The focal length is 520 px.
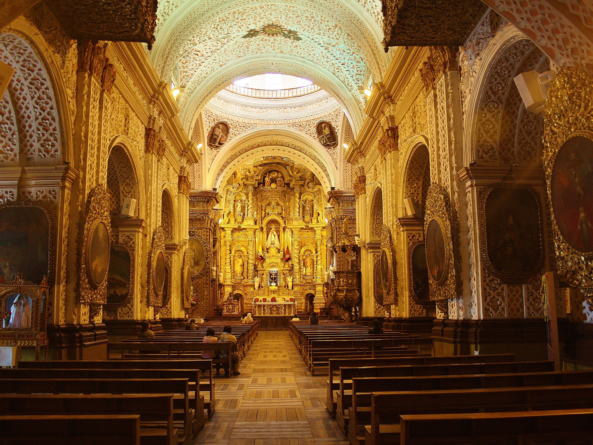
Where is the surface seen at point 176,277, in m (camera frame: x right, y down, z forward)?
(-4.07, 1.84, 17.65)

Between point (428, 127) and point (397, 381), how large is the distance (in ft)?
24.5

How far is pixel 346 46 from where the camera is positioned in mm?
16057

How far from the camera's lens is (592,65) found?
202 inches

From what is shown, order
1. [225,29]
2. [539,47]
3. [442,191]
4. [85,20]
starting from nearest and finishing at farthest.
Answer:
[539,47] < [85,20] < [442,191] < [225,29]

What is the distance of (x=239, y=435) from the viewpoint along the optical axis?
5.24 m

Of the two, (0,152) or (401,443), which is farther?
(0,152)

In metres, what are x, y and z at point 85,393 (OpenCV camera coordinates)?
(-1.79, 1.46, 4.45)

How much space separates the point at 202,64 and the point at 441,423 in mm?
15948

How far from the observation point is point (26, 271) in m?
7.97

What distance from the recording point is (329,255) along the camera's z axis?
32.9 m

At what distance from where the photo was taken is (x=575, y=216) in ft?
18.4

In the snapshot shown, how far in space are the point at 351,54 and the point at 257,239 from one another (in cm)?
2141

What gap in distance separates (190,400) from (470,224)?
18.1 feet

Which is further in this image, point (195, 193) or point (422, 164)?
point (195, 193)

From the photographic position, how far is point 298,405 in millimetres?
6785

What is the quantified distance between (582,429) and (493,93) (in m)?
6.43

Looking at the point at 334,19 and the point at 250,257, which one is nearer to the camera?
the point at 334,19

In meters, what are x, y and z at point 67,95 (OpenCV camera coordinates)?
(-3.78, -2.10, 8.62)

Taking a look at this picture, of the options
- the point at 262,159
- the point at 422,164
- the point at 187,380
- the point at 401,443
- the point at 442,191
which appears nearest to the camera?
the point at 401,443

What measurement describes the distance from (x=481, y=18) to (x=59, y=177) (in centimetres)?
714

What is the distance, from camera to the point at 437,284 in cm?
967

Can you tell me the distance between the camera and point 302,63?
18393mm
